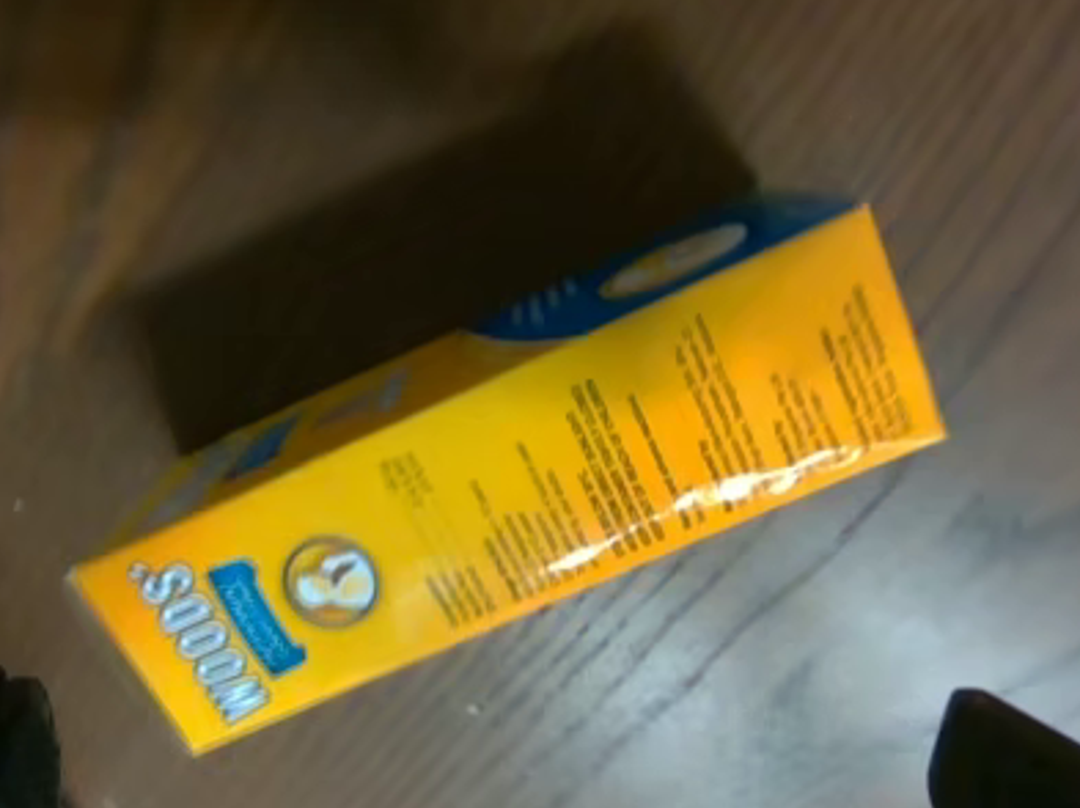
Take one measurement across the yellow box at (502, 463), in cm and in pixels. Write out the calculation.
Real size ≈ 13.8 cm
Edge pixels: (110, 631), (897, 296)
Size in pixels = sqrt((897 - 110)^2 + (631 - 296)^2) = 855 px
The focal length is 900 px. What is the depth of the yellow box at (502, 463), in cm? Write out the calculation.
Distance from the camera = focal length * real size / size in pixels = 900 * 13.8 / 855 = 14.5 cm
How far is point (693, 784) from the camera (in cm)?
22.5
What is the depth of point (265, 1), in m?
0.18
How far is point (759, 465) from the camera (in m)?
0.14
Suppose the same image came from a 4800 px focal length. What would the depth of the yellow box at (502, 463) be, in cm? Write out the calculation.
Distance from the camera = focal length * real size / size in pixels = 4800 * 13.8 / 855 = 77.5 cm
